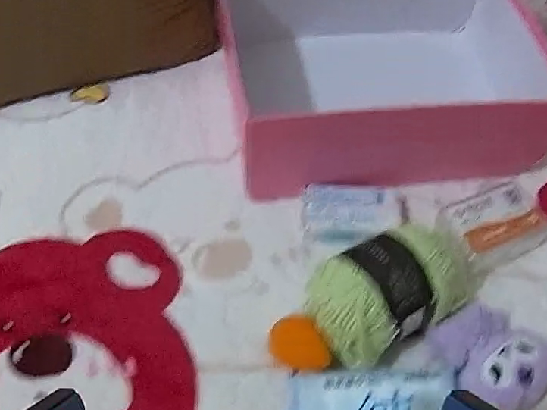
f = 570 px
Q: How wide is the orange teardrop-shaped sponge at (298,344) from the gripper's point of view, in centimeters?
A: 3.7 cm.
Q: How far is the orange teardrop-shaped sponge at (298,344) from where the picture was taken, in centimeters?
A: 39.2 cm.
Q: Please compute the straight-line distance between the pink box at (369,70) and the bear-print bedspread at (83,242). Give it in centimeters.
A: 33.3 cm.
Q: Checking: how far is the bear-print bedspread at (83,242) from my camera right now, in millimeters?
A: 463 mm.
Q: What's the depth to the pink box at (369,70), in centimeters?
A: 55.8 cm.
